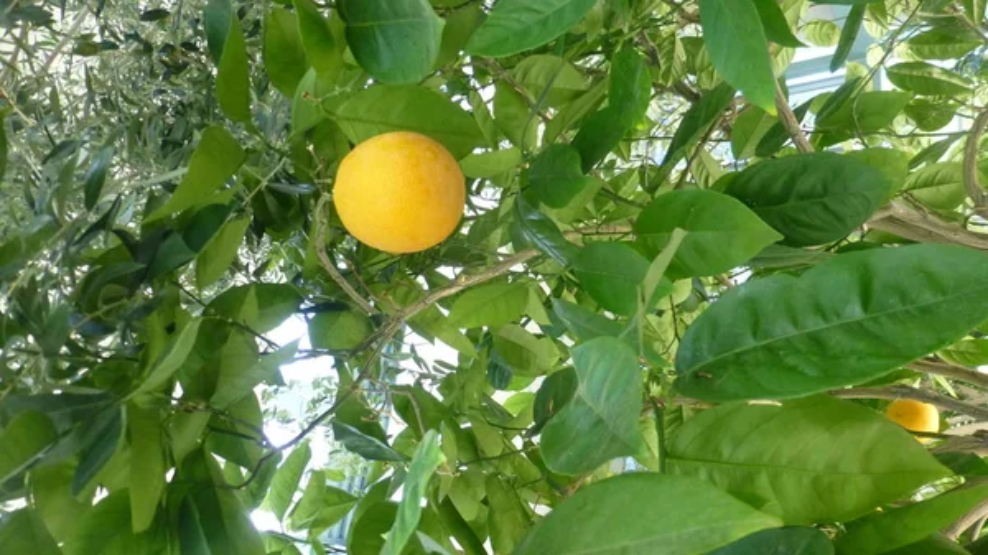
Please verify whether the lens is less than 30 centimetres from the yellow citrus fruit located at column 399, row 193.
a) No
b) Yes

a

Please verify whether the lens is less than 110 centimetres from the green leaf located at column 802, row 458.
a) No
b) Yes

b

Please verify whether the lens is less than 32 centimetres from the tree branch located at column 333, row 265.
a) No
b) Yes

a

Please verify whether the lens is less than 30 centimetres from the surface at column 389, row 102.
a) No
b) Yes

a

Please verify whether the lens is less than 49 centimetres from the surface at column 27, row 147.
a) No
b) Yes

a

